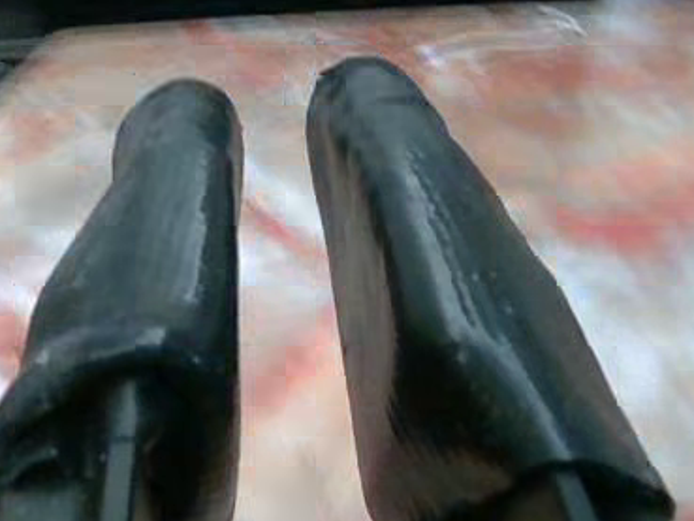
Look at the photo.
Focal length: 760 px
Q1. In the actual world, pixel [546, 292] is how far from pixel [8, 179]? Reply in plain English.
A1. Estimated: 480 millimetres.

Q2. What's the depth of pixel [546, 292] in this frame? Reply in plain English.
A2. I'd say 78 millimetres.

Q3. How far is pixel [681, 489] from pixel [610, 469]? Reply in plain English.
A3. About 227 millimetres, straight-line.

Q4. Work out how far pixel [681, 489] is from the camera's viewpoint. Reply in plain English.
A4. I'd estimate 274 millimetres.

